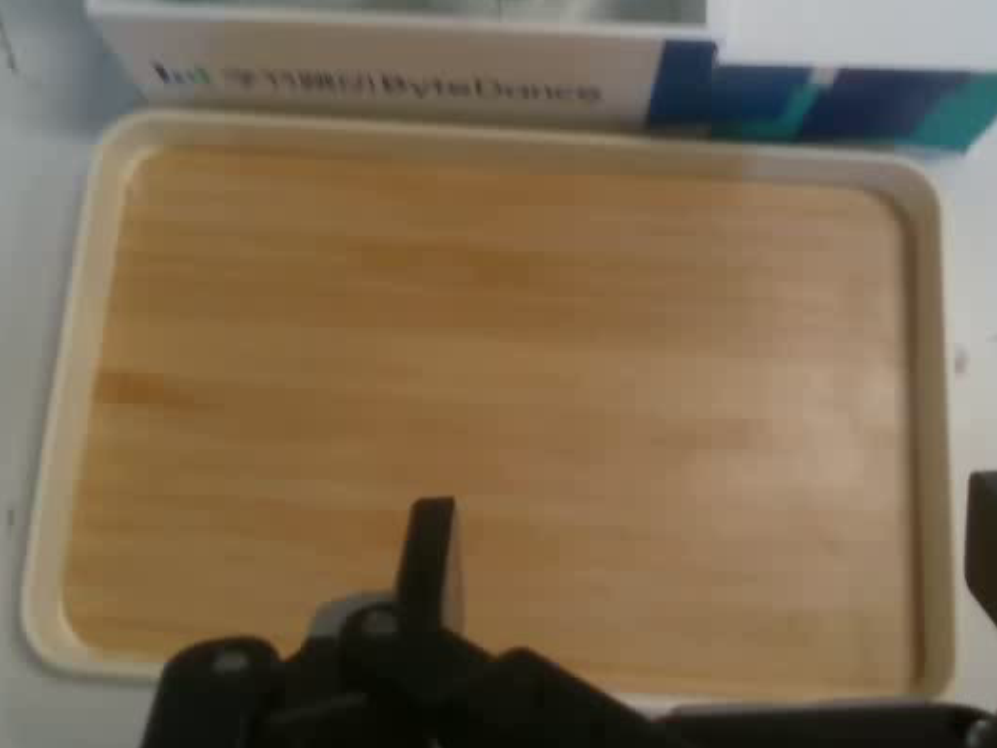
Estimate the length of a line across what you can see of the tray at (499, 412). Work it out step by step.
True size ~ 30.5 cm
Opposite edges: (54, 389), (945, 434)
Size in the image = sqrt((945 - 54)**2 + (434 - 389)**2) = 892 px
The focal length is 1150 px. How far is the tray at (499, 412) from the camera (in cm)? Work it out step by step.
Depth = focal length * true size / size in the image = 1150 * 30.5 / 892 = 39.3 cm
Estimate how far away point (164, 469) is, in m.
0.395
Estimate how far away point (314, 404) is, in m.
0.401
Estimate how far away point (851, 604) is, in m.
0.388
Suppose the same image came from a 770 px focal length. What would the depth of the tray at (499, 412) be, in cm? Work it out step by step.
Depth = focal length * true size / size in the image = 770 * 30.5 / 892 = 26.3 cm
